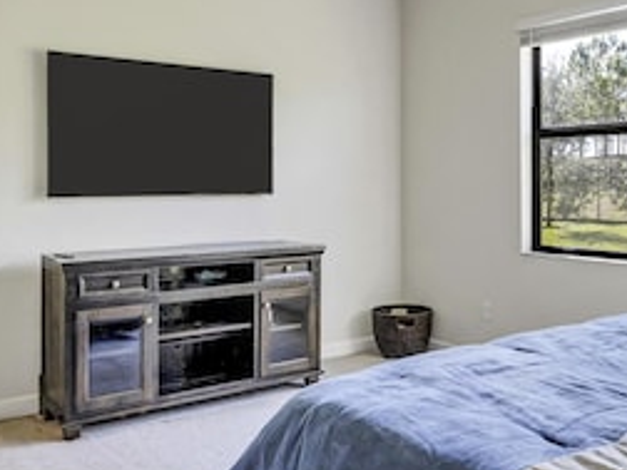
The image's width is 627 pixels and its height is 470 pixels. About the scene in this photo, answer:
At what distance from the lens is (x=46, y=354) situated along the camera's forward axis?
4100 mm

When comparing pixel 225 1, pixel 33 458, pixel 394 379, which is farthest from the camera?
pixel 225 1

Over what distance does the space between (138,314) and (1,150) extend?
1110 mm

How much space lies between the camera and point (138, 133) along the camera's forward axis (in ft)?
14.2

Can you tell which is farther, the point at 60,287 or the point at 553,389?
the point at 60,287

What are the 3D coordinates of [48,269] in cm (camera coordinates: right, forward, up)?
(-132, 403, -17)

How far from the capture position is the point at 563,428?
119 centimetres

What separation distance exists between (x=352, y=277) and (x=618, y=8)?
2503 mm

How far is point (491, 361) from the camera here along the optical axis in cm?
160

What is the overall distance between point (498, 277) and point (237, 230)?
169 cm

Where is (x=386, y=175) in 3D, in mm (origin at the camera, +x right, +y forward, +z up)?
(555, 5348, 443)

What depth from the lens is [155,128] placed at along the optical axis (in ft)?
14.4

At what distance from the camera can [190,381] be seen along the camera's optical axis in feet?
13.6

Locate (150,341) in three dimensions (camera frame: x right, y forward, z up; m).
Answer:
(-0.80, 3.92, -0.53)

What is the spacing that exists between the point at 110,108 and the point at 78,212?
597 millimetres

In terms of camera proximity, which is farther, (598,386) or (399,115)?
(399,115)

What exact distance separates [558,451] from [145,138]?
11.9ft

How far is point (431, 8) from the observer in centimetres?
508

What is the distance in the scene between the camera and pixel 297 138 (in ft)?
16.2

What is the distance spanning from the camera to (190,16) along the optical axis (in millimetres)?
4499

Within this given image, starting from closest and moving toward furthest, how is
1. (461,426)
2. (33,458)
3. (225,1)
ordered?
(461,426) → (33,458) → (225,1)

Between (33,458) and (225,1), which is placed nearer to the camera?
(33,458)

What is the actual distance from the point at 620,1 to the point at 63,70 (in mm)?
3017
